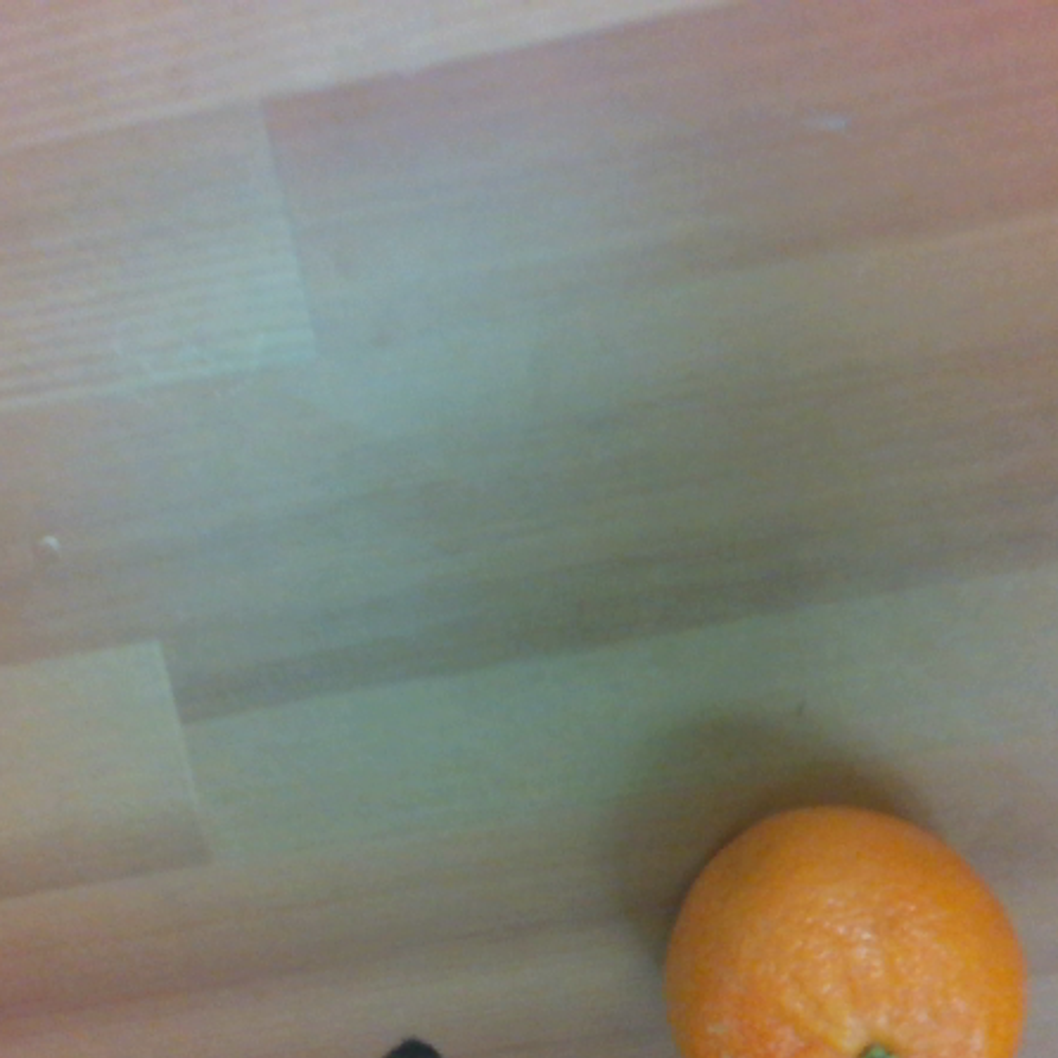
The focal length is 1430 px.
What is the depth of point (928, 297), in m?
0.220
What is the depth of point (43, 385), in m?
0.230
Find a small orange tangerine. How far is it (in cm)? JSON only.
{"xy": [843, 976], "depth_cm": 20.0}
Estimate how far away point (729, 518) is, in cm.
22.7
